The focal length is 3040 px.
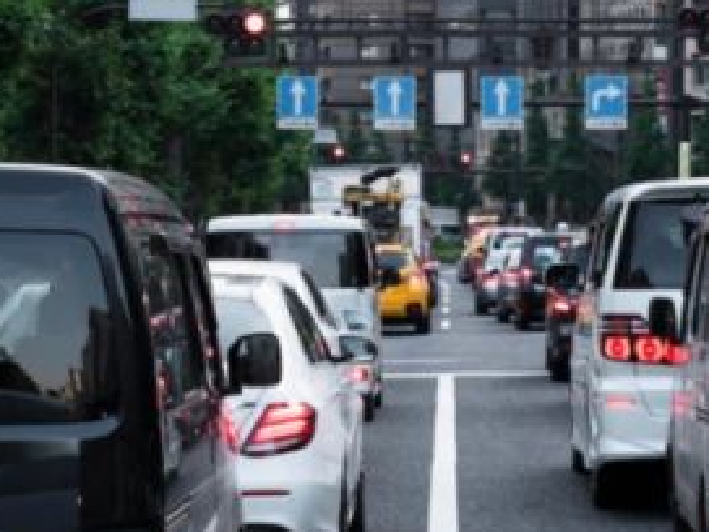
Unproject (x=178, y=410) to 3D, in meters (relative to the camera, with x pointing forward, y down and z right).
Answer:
(8.33, 0.40, -0.48)

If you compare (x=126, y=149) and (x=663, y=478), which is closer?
(x=663, y=478)

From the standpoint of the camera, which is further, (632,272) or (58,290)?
(632,272)

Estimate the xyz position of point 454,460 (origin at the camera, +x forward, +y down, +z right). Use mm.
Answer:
(21979, 1407, 727)

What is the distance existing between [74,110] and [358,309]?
3765 cm

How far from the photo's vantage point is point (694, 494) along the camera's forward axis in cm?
1284

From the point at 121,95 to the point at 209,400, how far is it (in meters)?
56.8

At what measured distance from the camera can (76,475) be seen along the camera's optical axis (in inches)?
299

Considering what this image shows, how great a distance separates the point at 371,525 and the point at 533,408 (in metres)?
11.6

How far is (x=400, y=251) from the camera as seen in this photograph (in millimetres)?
51983

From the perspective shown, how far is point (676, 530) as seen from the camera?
14.6 m

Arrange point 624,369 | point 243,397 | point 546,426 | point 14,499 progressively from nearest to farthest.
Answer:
point 14,499
point 243,397
point 624,369
point 546,426

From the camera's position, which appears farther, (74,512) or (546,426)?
(546,426)

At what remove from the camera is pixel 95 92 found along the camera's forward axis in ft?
211

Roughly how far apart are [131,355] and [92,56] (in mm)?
56743

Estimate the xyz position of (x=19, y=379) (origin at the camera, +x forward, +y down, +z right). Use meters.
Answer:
(7.76, 0.29, -0.85)

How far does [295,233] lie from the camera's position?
27.5 m

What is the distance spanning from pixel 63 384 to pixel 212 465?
1541 millimetres

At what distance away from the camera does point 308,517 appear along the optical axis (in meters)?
12.7

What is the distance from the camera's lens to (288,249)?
90.2ft

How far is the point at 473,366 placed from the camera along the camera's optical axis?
37803 mm

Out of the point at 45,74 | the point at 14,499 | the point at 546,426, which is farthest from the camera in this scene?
the point at 45,74

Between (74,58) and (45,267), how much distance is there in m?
56.2
